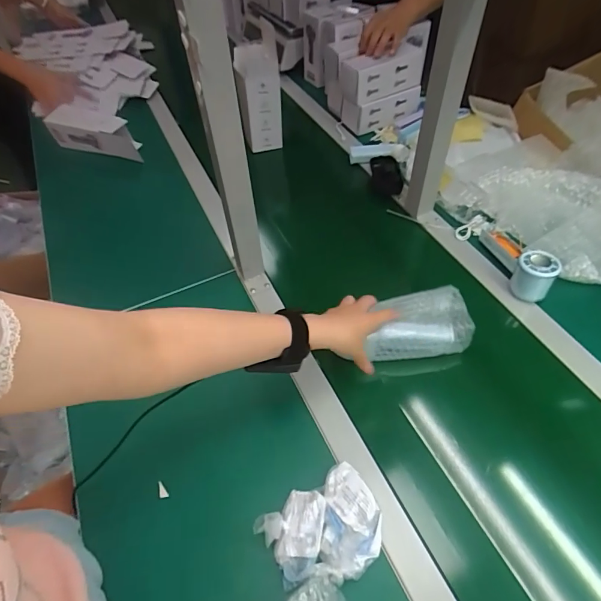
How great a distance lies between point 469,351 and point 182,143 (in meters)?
0.832

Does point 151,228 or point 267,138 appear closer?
point 267,138

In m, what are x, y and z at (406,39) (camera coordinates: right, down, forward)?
(0.259, -0.638, 1.007)

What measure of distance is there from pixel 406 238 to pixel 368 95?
350 millimetres

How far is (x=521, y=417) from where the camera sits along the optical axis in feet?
2.897

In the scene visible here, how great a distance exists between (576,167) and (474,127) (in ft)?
0.999

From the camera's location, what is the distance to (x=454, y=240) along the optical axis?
74.4cm

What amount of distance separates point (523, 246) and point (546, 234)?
6.4cm

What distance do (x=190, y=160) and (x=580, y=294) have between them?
0.881 meters

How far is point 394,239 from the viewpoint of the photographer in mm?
844

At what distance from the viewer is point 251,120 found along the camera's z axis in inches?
35.50

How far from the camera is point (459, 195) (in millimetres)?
732

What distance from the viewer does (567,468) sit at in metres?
0.847

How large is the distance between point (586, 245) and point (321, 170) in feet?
1.861

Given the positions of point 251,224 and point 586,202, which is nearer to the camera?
point 251,224

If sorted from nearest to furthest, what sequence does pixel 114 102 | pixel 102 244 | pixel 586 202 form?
pixel 586 202
pixel 114 102
pixel 102 244

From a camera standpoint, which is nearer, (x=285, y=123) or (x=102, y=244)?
(x=285, y=123)

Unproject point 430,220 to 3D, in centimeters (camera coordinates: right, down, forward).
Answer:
(24.7, -15.3, 78.3)

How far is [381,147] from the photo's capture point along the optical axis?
0.890 meters

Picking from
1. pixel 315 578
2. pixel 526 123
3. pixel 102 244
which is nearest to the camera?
pixel 315 578

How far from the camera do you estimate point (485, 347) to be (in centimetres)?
85.5

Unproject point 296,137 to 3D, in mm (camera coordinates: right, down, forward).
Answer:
(-11, -410, 1036)

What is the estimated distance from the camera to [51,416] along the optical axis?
47.13 inches
